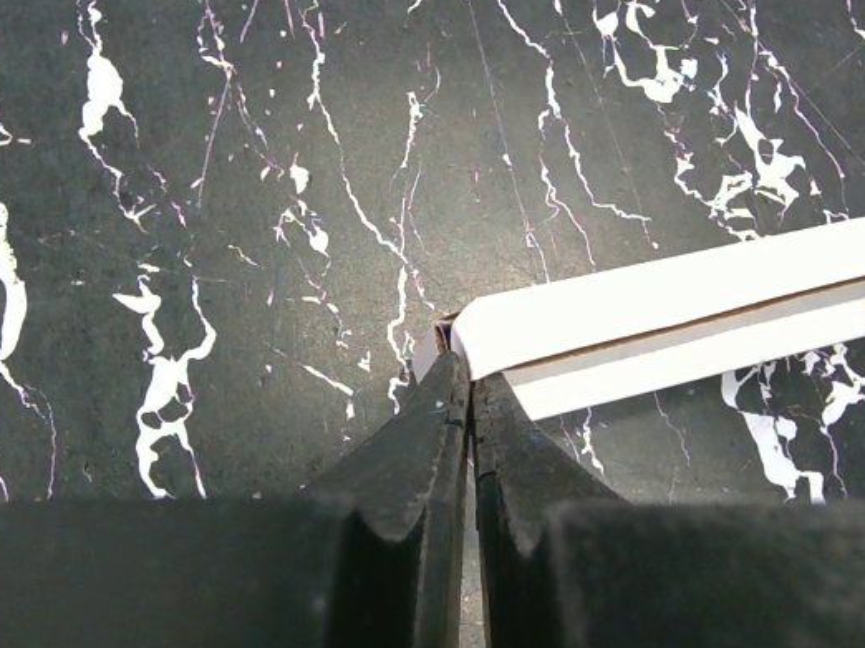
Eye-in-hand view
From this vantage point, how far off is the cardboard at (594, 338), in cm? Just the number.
14.3

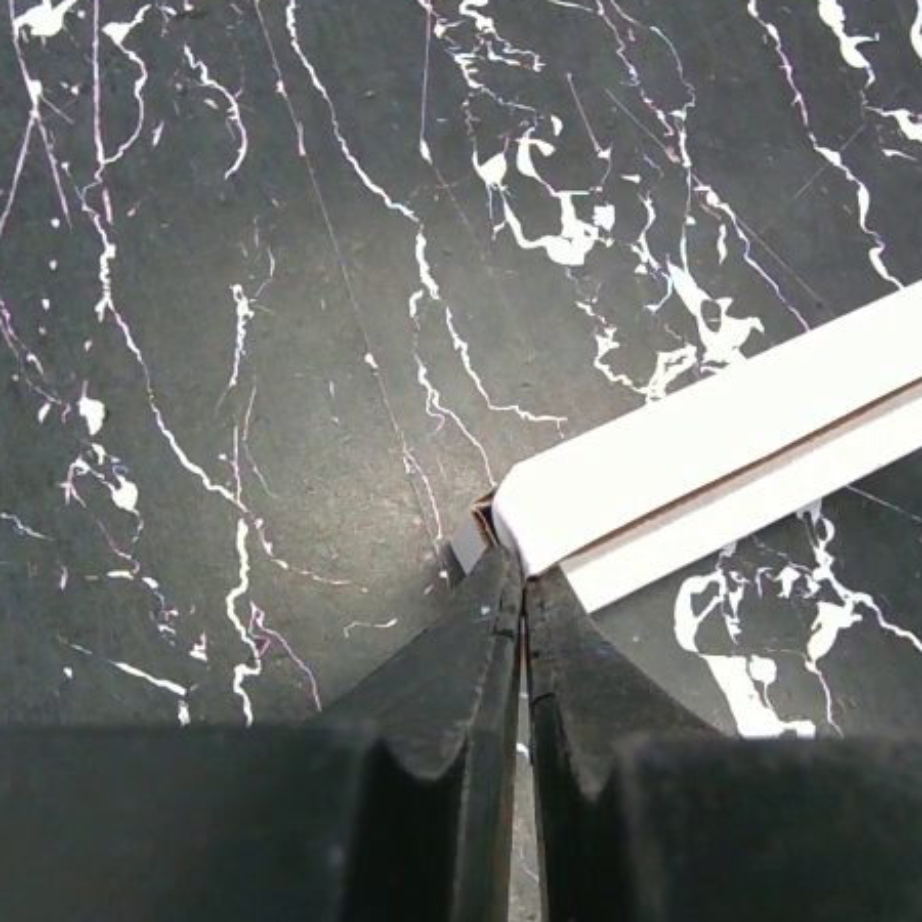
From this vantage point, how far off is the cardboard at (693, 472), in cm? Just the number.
14.6

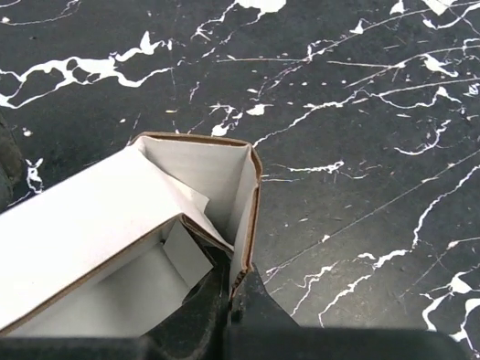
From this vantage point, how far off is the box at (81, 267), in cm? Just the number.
7.8

